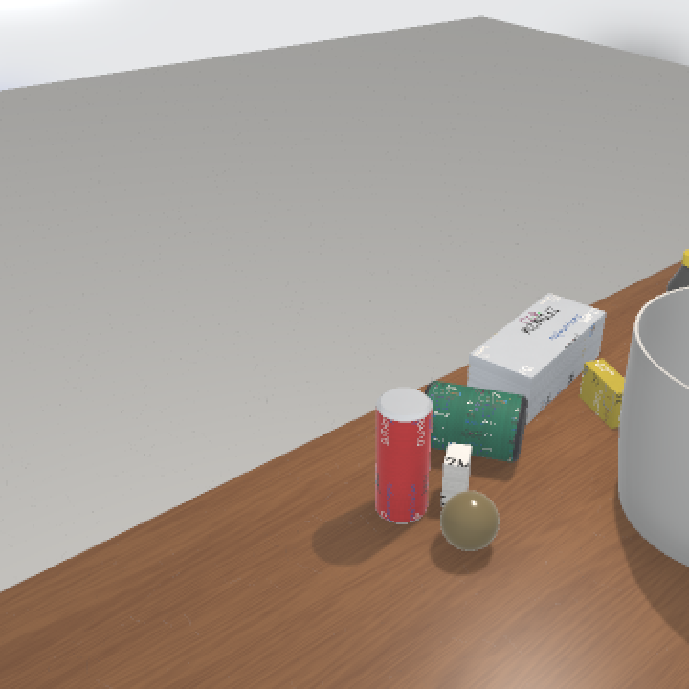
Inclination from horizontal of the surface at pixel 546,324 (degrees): 0°
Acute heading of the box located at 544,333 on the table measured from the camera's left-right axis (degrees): 50°
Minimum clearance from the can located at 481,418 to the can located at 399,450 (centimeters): 5.4 cm
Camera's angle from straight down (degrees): 58°
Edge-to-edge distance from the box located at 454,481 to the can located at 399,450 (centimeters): 1.4 cm
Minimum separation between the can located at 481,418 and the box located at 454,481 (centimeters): 3.0 cm
